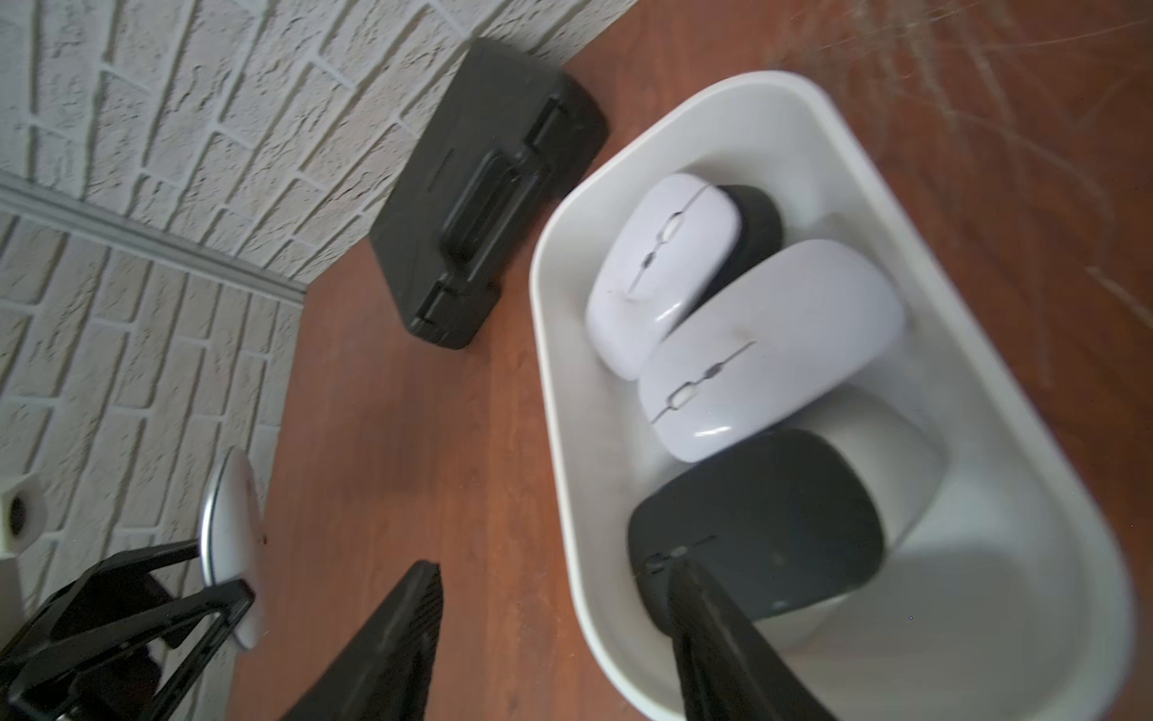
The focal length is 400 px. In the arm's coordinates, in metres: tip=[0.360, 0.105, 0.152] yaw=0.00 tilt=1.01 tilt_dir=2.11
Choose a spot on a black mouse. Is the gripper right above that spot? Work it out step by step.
Black mouse: pixel (761, 526)
Going straight down, the gripper lands at: (559, 584)
Gap right in the image ≈ 0.024 m
Gap up in the image ≈ 0.010 m
Image right, in the arm's axes = (cos(yaw), sin(yaw)) = (cos(0.00), sin(0.00)) = (1.000, 0.000)
Image up, in the arm's axes = (-sin(yaw), cos(yaw)) = (0.000, 1.000)
Move = gap right * image right + gap up * image up = 0.024 * (1.000, 0.000) + 0.010 * (0.000, 1.000) = (0.024, 0.010) m
Target = tip + move = (0.360, 0.105) + (0.024, 0.010) = (0.384, 0.115) m
Distance to move = sqrt(0.024^2 + 0.010^2) = 0.026 m
Lined up (within 0.02 m)? 0.026 >= 0.02, so no
